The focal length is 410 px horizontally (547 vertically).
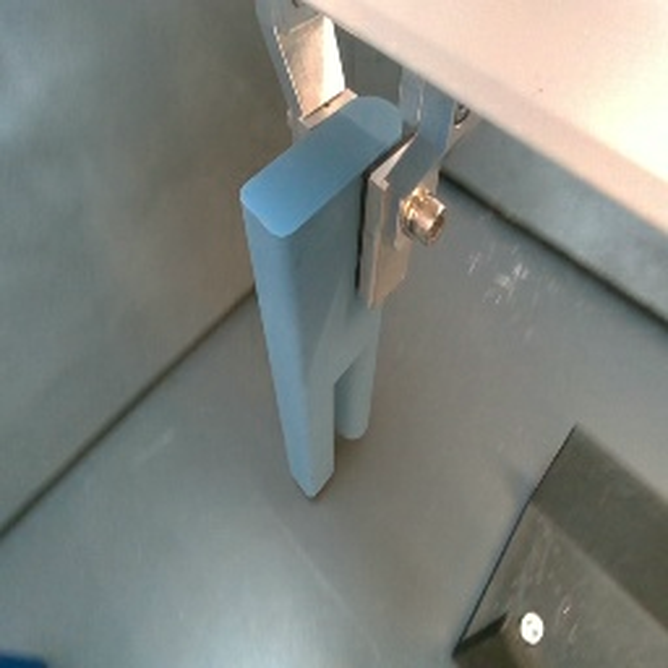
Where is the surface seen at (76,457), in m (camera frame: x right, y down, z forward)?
(-0.152, 0.055, 0.246)

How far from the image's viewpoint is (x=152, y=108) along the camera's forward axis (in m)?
0.259

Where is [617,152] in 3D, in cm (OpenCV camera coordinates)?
(4.3, -2.1, 6.0)

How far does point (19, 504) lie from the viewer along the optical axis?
230mm

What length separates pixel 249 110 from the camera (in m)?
0.293

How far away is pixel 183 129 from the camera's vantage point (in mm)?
270

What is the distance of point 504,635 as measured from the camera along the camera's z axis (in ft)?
0.465

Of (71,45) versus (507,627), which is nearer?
(507,627)

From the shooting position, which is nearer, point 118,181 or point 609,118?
point 609,118

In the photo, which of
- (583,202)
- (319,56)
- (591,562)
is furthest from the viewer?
(583,202)

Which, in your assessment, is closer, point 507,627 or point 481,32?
point 481,32

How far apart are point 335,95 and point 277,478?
6.60 inches

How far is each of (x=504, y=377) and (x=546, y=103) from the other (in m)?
0.228

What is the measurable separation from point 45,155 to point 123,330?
85 millimetres

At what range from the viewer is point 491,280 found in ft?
1.009

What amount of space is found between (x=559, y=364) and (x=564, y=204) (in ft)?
0.316

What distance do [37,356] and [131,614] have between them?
0.397 feet

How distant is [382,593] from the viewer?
215mm

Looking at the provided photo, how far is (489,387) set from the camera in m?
0.268

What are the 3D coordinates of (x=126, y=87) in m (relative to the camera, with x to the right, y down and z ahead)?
(-0.124, -0.116, 0.251)

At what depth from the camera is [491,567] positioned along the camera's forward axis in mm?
219

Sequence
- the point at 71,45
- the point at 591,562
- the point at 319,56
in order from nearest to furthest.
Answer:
the point at 319,56
the point at 591,562
the point at 71,45

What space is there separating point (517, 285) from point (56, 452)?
32.0 centimetres
